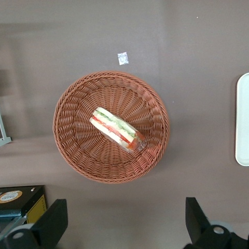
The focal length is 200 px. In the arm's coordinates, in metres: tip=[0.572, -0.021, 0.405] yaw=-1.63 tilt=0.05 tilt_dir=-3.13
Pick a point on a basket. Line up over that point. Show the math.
Basket: pixel (76, 150)
Spot straight below the gripper: (134, 115)
Error right in the picture ≈ -0.160 m
Error up in the picture ≈ -0.093 m
Picture right, in the arm's axes = (cos(yaw), sin(yaw)) = (cos(-1.63), sin(-1.63)) = (-0.059, -0.998)
Picture up, in the arm's axes = (-sin(yaw), cos(yaw)) = (0.998, -0.059)
Move = error right × picture right + error up × picture up = -0.160 × (-0.059, -0.998) + (-0.093) × (0.998, -0.059) = (-0.083, 0.165) m
Goal = tip + move = (0.572, -0.021) + (-0.083, 0.165) = (0.489, 0.144) m
Length of the move = √((-0.083)² + 0.165²) = 0.185 m
Lined up before moving (within 0.02 m)? 0.185 ≥ 0.02, so no
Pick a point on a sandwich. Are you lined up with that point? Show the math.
Sandwich: pixel (117, 129)
Spot straight below the gripper: (134, 115)
Error right in the picture ≈ -0.038 m
Error up in the picture ≈ -0.016 m
Picture right, in the arm's axes = (cos(yaw), sin(yaw)) = (cos(-1.63), sin(-1.63)) = (-0.059, -0.998)
Picture up, in the arm's axes = (-sin(yaw), cos(yaw)) = (0.998, -0.059)
Move = error right × picture right + error up × picture up = -0.038 × (-0.059, -0.998) + (-0.016) × (0.998, -0.059) = (-0.014, 0.039) m
Goal = tip + move = (0.572, -0.021) + (-0.014, 0.039) = (0.558, 0.018) m
Length of the move = √((-0.014)² + 0.039²) = 0.041 m
Lined up (within 0.02 m)? 0.041 ≥ 0.02, so no
